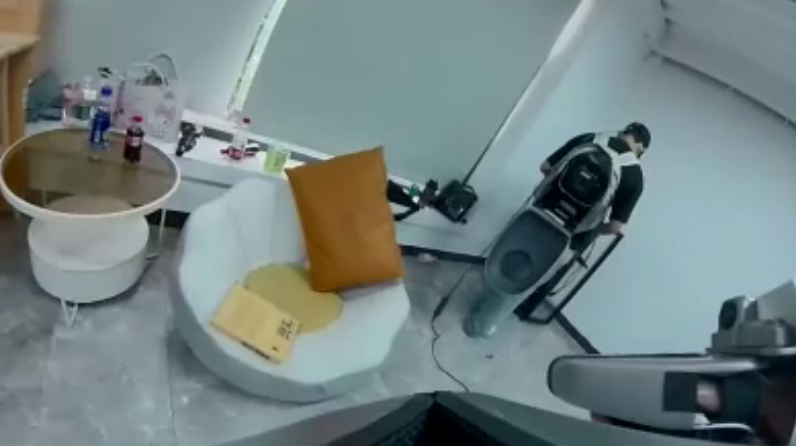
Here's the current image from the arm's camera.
In the real world, the longest dimension of the orange cushion at column 346, row 219 is about fifty-one centimetres.
The yellow cushion at column 287, row 285 has a depth from the camera of one hundred twelve centimetres.
The estimated depth of the orange cushion at column 346, row 219 from the camera is one hundred fourteen centimetres.
The orange cushion at column 346, row 219 has a width of thirty-four centimetres.
